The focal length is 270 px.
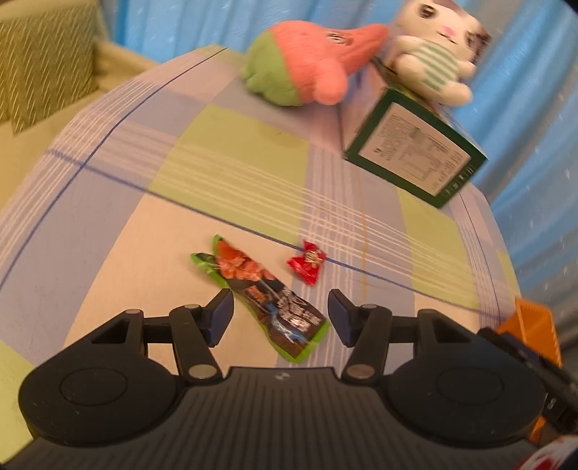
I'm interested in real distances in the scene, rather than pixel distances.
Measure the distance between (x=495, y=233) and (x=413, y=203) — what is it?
0.322 metres

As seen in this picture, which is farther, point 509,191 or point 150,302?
point 509,191

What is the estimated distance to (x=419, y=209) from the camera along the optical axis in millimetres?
377

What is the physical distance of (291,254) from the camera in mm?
244

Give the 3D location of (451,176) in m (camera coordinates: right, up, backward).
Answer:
(0.264, 0.080, -0.356)

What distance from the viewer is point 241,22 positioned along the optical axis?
60.6 cm

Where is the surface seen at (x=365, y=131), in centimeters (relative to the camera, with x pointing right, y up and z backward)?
(11.2, 12.9, -33.3)

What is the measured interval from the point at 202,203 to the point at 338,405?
216 millimetres

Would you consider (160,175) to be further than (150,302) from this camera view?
Yes

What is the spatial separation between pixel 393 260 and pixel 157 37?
1077 millimetres

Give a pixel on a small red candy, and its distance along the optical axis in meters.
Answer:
(307,262), 0.228 meters

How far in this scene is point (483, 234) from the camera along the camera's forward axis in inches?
17.66

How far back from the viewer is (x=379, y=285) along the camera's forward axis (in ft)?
0.862

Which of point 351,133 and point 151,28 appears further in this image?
point 151,28

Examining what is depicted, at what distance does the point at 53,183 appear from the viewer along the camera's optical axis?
0.185m

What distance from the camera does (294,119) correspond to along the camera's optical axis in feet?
1.261

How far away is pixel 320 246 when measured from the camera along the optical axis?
0.861 feet

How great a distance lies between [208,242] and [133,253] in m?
0.064
